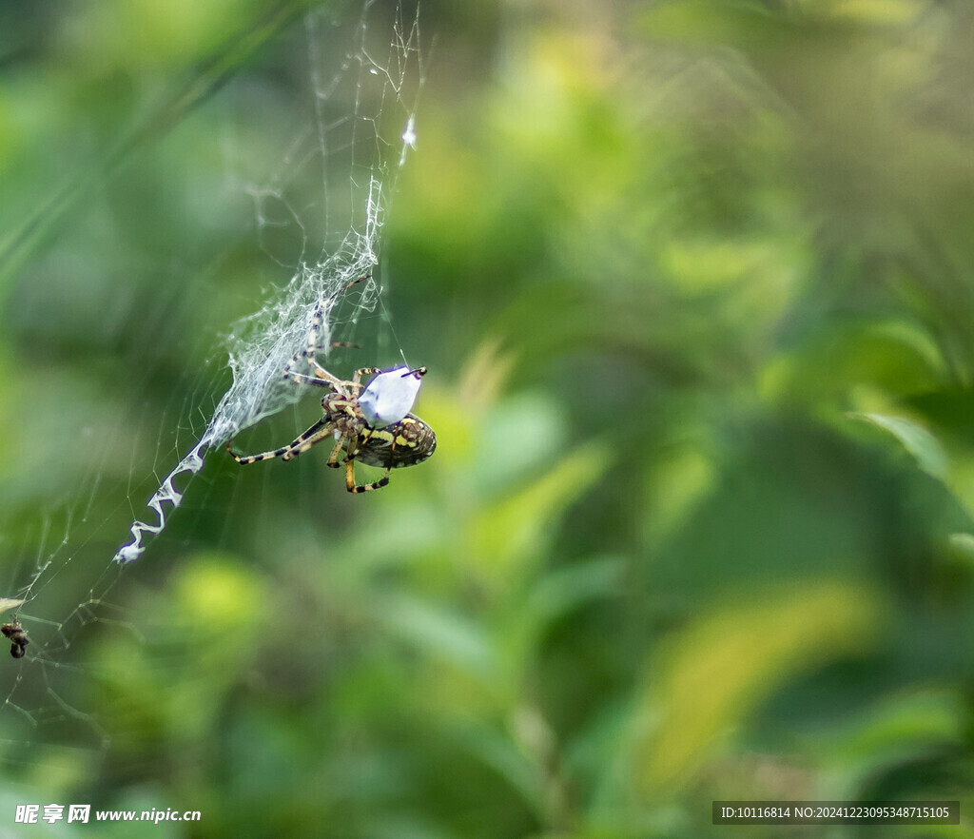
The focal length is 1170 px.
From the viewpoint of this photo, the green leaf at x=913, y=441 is 253 millimetres away.
